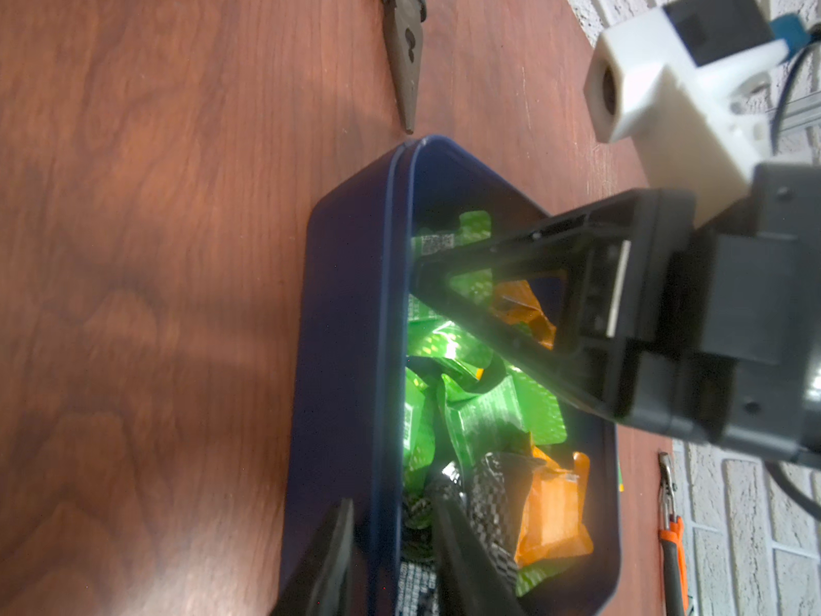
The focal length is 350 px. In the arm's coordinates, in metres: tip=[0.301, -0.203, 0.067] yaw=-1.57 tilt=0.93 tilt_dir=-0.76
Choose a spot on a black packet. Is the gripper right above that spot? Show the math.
Black packet: at (492, 496)
Spot straight below the gripper: (398, 509)
Gap right in the image ≈ 0.085 m
Gap up in the image ≈ -0.021 m, ignoring height (the point only appears above the landing spot because of the viewpoint)
Image right, in the arm's axes = (cos(yaw), sin(yaw)) = (cos(-1.57), sin(-1.57)) = (0.001, -1.000)
Image up, in the arm's axes = (-sin(yaw), cos(yaw)) = (1.000, 0.001)
Move = gap right * image right + gap up * image up = 0.085 * (0.001, -1.000) + (-0.021) * (1.000, 0.001) = (-0.021, -0.085) m
New position = tip + move = (0.301, -0.203) + (-0.021, -0.085) = (0.280, -0.288) m
Length of the move = sqrt((-0.021)^2 + (-0.085)^2) = 0.088 m
Lined up (within 0.02 m)? 0.088 >= 0.02, so no
